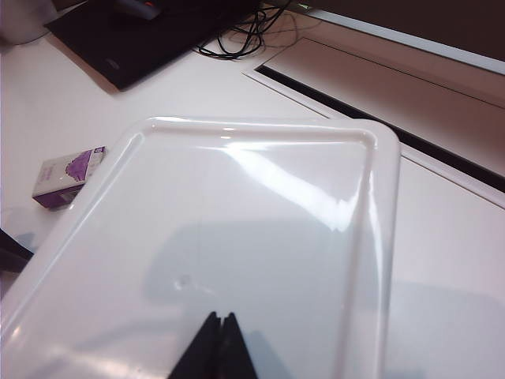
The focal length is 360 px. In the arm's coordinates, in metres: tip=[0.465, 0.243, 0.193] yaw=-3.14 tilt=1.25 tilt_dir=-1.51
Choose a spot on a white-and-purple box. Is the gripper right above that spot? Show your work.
White-and-purple box: pixel (64, 175)
Going straight down, the gripper lands: below the picture
Gap right in the picture: about -0.234 m
Gap up in the picture: about 0.220 m
Picture right, in the arm's axes = (cos(yaw), sin(yaw)) = (cos(-3.14), sin(-3.14)) = (-1.000, -0.002)
Picture up, in the arm's axes = (-sin(yaw), cos(yaw)) = (0.002, -1.000)
Move = gap right * picture right + gap up * picture up = -0.234 * (-1.000, -0.002) + 0.220 * (0.002, -1.000) = (0.234, -0.220) m
Target = tip + move = (0.465, 0.243) + (0.234, -0.220) = (0.699, 0.023) m
Length of the move = sqrt(0.234^2 + (-0.220)^2) = 0.321 m
Lined up (within 0.02 m)? 0.321 >= 0.02, so no
